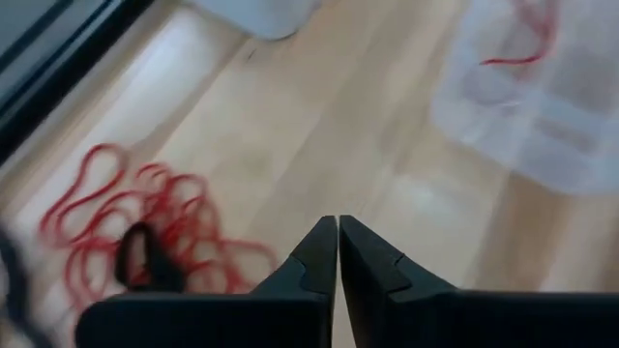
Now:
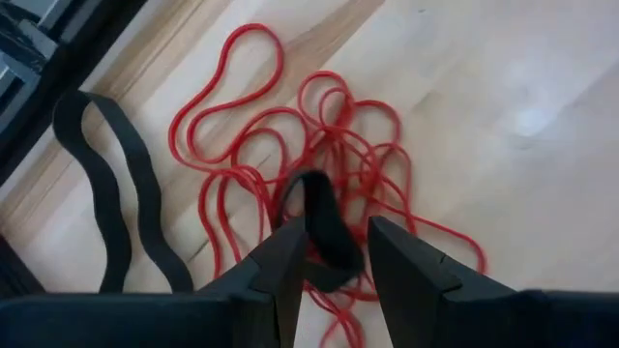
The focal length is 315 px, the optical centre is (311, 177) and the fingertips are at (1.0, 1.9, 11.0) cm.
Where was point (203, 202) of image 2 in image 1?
[68, 274]
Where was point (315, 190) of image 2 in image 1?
[151, 237]
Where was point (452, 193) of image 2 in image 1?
[244, 219]
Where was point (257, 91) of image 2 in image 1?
[107, 185]
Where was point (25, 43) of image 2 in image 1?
out of view
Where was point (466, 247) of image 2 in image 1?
[260, 252]
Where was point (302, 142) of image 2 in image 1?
[141, 210]
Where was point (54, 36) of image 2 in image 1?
out of view
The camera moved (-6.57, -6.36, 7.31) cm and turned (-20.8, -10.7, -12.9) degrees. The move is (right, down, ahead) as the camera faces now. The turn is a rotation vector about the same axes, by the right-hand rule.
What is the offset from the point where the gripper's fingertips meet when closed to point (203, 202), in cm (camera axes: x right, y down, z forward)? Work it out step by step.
Same point in image 1: (68, 274)
Lens distortion: small
Without the rotation = (68, 274) rotated by (20.8, 10.7, 12.9) degrees = (152, 110)
Shift in y = 110 - 202 = -92 px
Pixels from centre = 110 - 177 = -67 px
Depth = (focal length × move down - pixels from centre × move ahead) / shift = (315 × (-6.36) - (-67) × 7.31) / (-92) = (-2003.4 - (-489.77)) / (-92) = -1513.63 / (-92) = 16.5 cm
Right of the camera = (x - centre x) × depth / focal length = (203 - 311) × 16.5 / 315 = -5.7 cm
Down from the camera = (y - centre y) × depth / focal length = (202 - 177) × 16.5 / 315 = 1.3 cm
From the fingertips = (right, down, depth) - fingertips = (-5.7, 1.3, 16.5) - (1.0, 1.9, 11.0) = (-6.7, -0.6, 5.5) cm
Would the fingertips close on that exact spot? no
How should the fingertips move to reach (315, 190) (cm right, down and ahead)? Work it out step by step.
Same point in image 1: (151, 237)
Lens distortion: small
Without the rotation = (151, 237) rotated by (20.8, 10.7, 12.9) degrees = (221, 93)
Shift in y = 93 - 190 = -97 px
Pixels from centre = 93 - 177 = -84 px
Depth = (focal length × move down - pixels from centre × move ahead) / shift = (315 × (-6.36) - (-84) × 7.31) / (-97) = (-2003.4 - (-614.04)) / (-97) = -1389.36 / (-97) = 14.3 cm
Right of the camera = (x - centre x) × depth / focal length = (315 - 311) × 14.3 / 315 = 0.2 cm
Down from the camera = (y - centre y) × depth / focal length = (190 - 177) × 14.3 / 315 = 0.6 cm
From the fingertips = (right, down, depth) - fingertips = (0.2, 0.6, 14.3) - (1.0, 1.9, 11.0) = (-0.8, -1.3, 3.3) cm
Would the fingertips close on that exact spot? no
